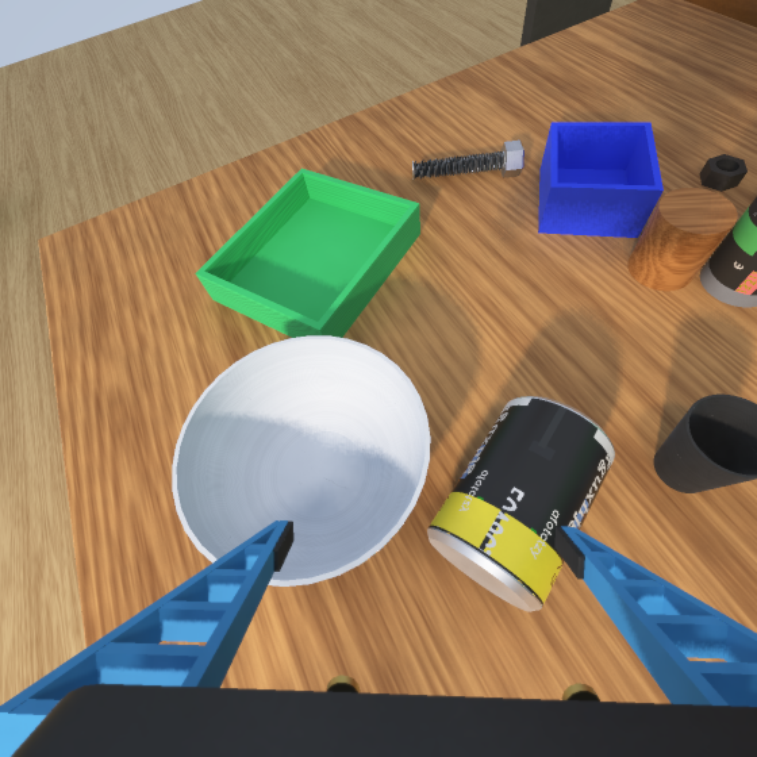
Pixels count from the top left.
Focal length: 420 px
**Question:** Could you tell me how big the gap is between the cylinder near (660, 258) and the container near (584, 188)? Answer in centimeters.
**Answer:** 1.4 cm

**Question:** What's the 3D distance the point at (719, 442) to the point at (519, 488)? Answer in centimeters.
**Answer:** 16.1 cm

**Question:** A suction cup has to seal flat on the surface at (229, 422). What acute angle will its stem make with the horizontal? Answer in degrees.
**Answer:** 28 deg

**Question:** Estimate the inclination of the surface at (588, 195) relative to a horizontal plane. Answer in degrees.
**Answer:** 88 deg

